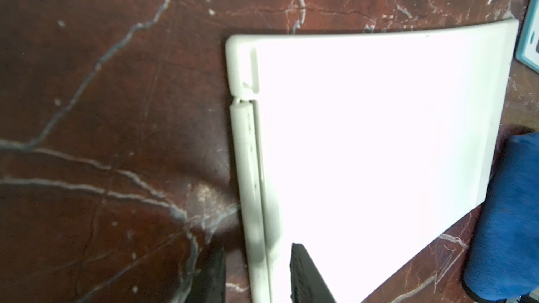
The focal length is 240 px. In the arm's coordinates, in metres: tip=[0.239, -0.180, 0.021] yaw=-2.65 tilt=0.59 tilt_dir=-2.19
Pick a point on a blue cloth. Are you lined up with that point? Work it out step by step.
Blue cloth: pixel (535, 246)
Going straight down, the gripper lands at: (251, 245)
Error right in the picture ≈ 0.279 m
Error up in the picture ≈ -0.088 m
Picture right, in the arm's axes = (cos(yaw), sin(yaw)) = (cos(-2.65), sin(-2.65)) = (-0.882, -0.472)
Picture up, in the arm's axes = (-sin(yaw), cos(yaw)) = (0.472, -0.882)
Move = error right × picture right + error up × picture up = 0.279 × (-0.882, -0.472) + (-0.088) × (0.472, -0.882) = (-0.288, -0.054) m
Goal = tip + move = (0.239, -0.180) + (-0.288, -0.054) = (-0.049, -0.234) m
Distance to move = √((-0.288)² + (-0.054)²) = 0.293 m
Lined up (within 0.02 m)? 0.293 ≥ 0.02, so no
